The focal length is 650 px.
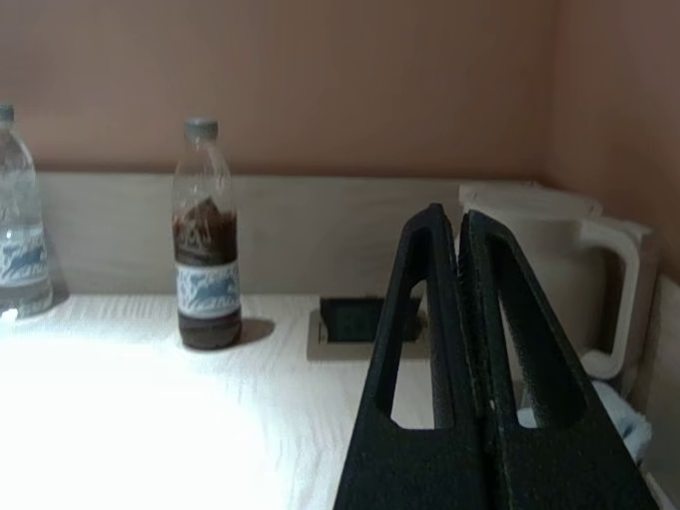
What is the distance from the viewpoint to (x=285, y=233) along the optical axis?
2.615ft

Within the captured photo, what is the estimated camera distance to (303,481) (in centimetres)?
48.5

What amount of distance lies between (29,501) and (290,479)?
0.179 metres

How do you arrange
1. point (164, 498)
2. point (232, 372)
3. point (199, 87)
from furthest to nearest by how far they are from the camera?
point (199, 87) > point (232, 372) > point (164, 498)

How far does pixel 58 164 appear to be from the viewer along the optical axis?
31.31 inches

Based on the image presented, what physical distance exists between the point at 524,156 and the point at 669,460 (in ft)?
1.411

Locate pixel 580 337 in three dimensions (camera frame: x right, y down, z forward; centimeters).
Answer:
(19.7, 6.8, 51.1)

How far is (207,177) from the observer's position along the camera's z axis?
64.6 centimetres

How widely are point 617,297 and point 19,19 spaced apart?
2.259 ft

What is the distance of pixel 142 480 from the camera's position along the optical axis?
1.605ft

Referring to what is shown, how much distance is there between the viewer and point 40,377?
0.631 meters

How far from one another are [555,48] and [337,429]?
0.504 m

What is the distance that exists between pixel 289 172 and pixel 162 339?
9.63 inches

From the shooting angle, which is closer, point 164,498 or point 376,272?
point 164,498

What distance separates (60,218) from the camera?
791 mm

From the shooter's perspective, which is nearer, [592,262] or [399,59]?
[592,262]

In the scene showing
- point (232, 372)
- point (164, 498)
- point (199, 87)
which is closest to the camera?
point (164, 498)

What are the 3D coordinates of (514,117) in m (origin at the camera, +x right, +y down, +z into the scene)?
(0.212, -0.167, 0.765)

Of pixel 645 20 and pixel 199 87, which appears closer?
pixel 645 20

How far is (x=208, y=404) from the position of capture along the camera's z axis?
586 mm

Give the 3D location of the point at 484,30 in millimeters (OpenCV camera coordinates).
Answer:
(168, -260, 733)

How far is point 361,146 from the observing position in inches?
30.80

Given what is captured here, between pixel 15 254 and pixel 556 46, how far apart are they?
2.137 feet
